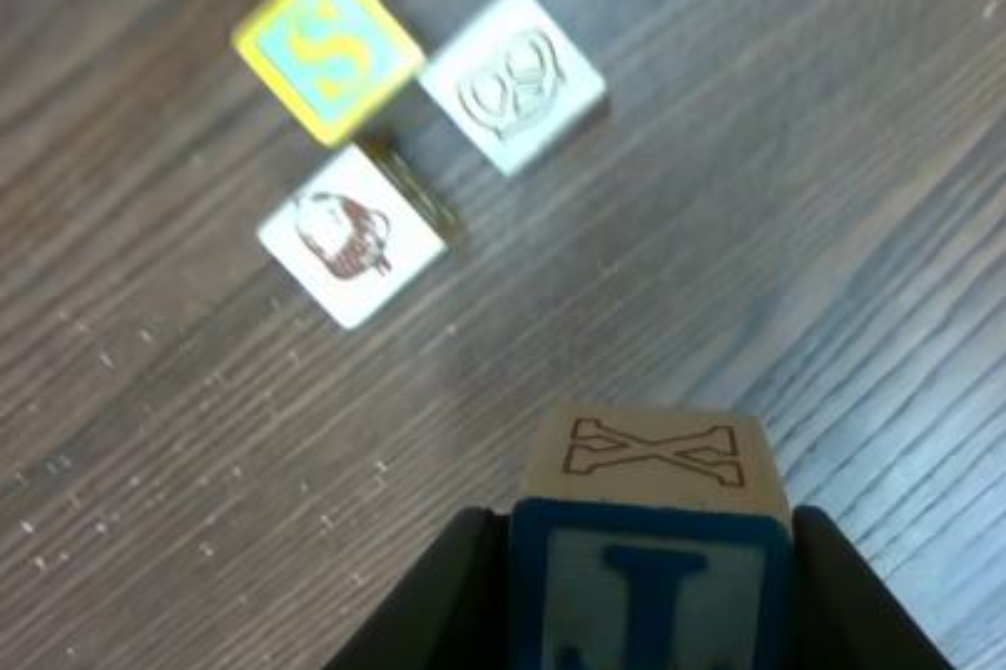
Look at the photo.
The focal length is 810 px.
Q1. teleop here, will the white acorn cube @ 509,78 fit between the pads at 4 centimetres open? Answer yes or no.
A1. yes

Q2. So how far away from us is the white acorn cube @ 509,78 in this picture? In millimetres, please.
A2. I'd say 172 millimetres.

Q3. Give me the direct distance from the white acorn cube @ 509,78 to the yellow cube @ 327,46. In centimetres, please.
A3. About 4 centimetres.

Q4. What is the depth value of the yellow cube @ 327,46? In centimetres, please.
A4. 17 centimetres, roughly.

